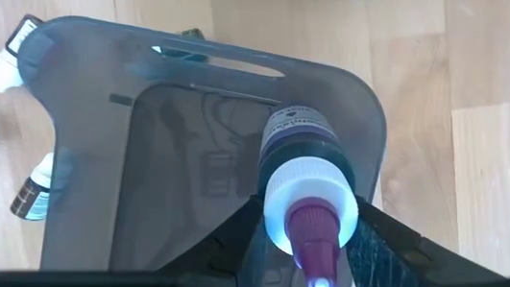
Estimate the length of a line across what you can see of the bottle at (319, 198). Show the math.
True span: about 2.6 cm
Edge pixels: (264, 205), (353, 194)
Span in the image = sqrt((353 - 264)^2 + (205 - 194)^2) = 90 px
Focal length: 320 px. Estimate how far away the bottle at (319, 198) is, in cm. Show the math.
Depth = focal length * true span / span in the image = 320 * 2.6 / 90 = 9.2 cm
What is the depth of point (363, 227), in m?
0.084
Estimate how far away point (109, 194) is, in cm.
19.6
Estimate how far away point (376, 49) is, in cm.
18.8
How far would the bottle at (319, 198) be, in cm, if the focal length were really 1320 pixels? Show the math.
Depth = focal length * true span / span in the image = 1320 * 2.6 / 90 = 38.1 cm
